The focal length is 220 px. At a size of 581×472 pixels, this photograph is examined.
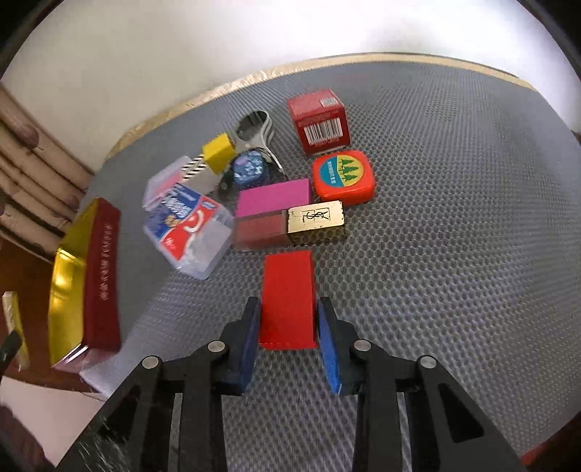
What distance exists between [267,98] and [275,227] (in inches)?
9.27

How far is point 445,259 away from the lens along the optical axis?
0.416ft

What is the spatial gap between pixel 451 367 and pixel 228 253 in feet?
0.615

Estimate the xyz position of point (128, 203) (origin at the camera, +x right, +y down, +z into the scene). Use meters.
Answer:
(-0.249, -0.070, 0.276)

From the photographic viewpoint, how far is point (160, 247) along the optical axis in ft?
0.526

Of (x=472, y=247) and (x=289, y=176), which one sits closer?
(x=472, y=247)

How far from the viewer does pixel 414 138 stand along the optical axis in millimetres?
172

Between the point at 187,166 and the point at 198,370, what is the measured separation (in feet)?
0.678

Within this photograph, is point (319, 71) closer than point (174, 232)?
No

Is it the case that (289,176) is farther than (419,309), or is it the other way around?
(289,176)

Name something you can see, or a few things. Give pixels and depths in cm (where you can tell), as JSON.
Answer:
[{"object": "red barcode box", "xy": [319, 121], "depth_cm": 16.7}, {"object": "gold-capped dark red case", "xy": [287, 227], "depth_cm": 15.1}, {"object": "clear floss box", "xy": [189, 228]}, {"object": "pink block", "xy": [274, 196], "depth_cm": 16.5}, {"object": "yellow cube", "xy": [218, 154], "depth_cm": 19.9}, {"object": "flat red block", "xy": [287, 290], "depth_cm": 11.9}]

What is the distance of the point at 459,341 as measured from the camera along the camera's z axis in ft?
0.339

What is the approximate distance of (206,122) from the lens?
297 mm

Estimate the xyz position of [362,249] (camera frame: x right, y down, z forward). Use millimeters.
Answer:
(51, 0, 148)

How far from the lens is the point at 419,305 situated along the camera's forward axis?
0.122 metres

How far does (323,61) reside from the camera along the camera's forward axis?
0.292 metres

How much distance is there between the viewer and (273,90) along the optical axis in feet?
0.914

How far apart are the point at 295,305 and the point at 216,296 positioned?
3.19 inches
